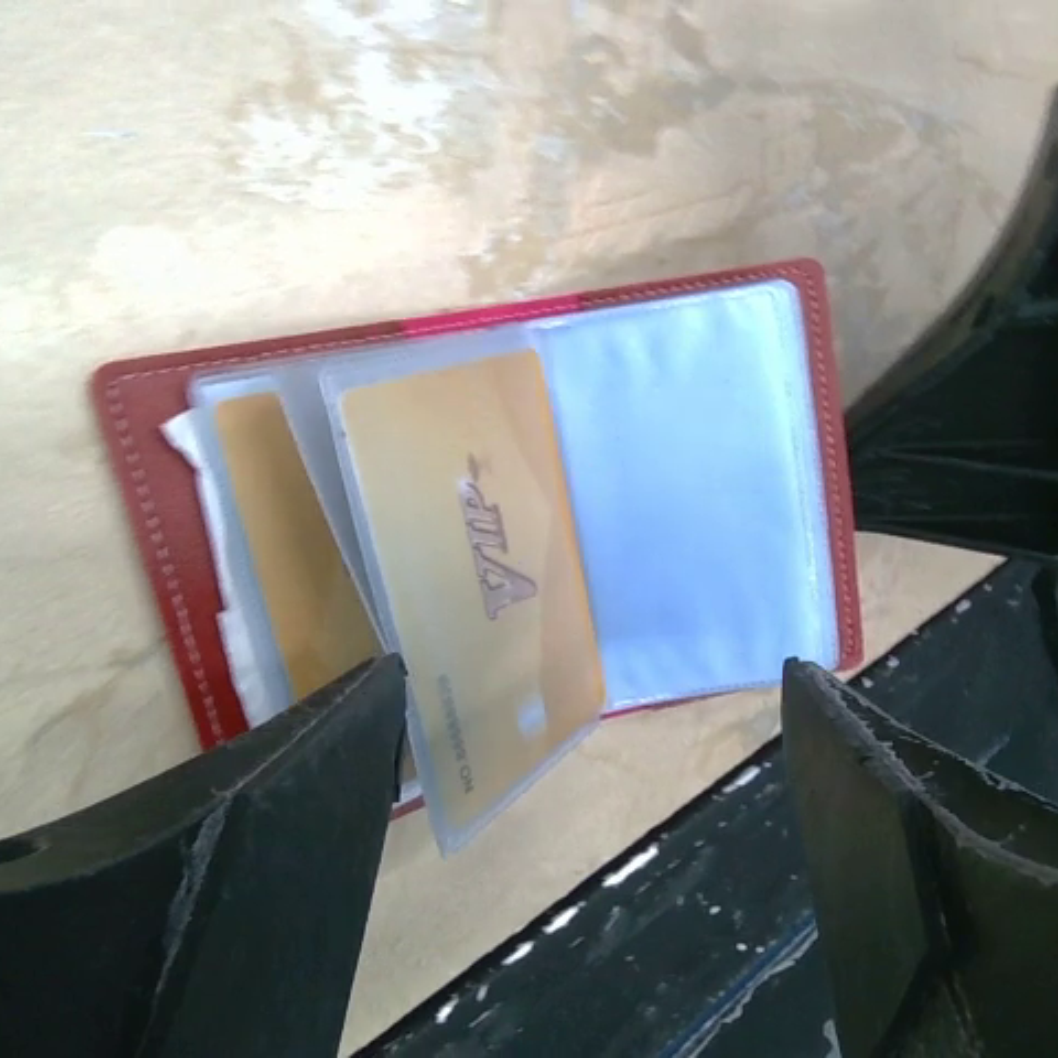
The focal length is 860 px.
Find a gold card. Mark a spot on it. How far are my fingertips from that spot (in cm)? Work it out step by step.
Where the fingertips would meet: at (590, 678), depth ≈ 14.8 cm
Gold card: at (459, 472), depth ≈ 16.1 cm
Forward = object depth - fingertip depth = 16.1 - 14.8 = 1.3 cm
Right of the fingertips ≈ -2.5 cm
Down from the fingertips ≈ -3.6 cm
Total distance = sqrt(forward^2 + right^2 + down^2) = sqrt(1.3^2 + (-2.5)^2 + (-3.6)^2) = 4.6 cm
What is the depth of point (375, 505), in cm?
14.2
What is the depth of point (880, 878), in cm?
9.2
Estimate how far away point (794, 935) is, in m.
0.269
